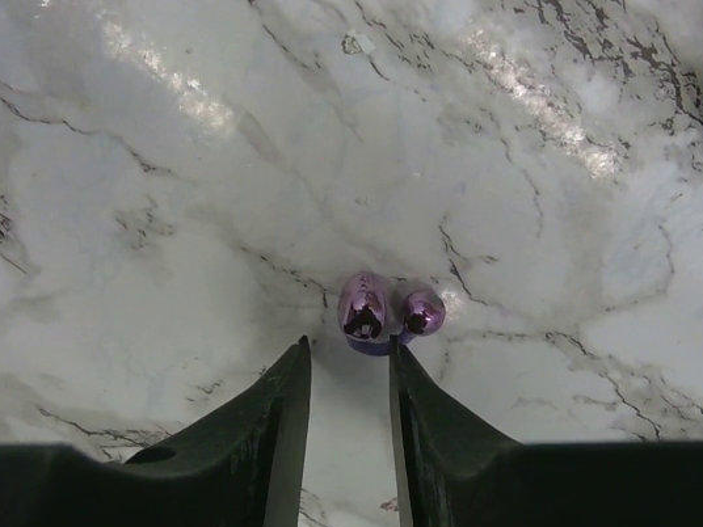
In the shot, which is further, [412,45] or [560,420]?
[560,420]

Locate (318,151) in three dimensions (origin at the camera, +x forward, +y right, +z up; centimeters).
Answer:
(13.3, -0.8, 2.8)

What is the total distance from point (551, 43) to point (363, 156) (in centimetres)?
5.1

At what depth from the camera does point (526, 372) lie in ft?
0.52

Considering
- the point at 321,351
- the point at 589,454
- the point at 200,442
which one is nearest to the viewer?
the point at 589,454

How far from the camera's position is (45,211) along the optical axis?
14.3cm

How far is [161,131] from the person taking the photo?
0.13 m

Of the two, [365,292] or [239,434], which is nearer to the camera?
[239,434]

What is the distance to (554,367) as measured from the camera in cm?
15.8

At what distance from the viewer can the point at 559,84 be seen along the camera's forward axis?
0.12 meters

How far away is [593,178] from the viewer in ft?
0.44

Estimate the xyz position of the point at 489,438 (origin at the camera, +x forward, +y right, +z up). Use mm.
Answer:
(77, 21, -27)

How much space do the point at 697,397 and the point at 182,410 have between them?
17.0 centimetres

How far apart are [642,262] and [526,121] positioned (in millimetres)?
54

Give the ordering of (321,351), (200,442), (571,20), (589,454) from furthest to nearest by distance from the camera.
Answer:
1. (321,351)
2. (571,20)
3. (200,442)
4. (589,454)

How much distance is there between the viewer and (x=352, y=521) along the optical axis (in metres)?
0.19

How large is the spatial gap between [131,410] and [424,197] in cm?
12.0

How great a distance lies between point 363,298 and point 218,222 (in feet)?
0.15

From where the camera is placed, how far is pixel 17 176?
0.456 feet

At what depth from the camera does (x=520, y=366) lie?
0.520 feet

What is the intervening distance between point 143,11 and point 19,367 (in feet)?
0.39

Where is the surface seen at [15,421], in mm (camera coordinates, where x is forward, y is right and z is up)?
(176, -115, -54)
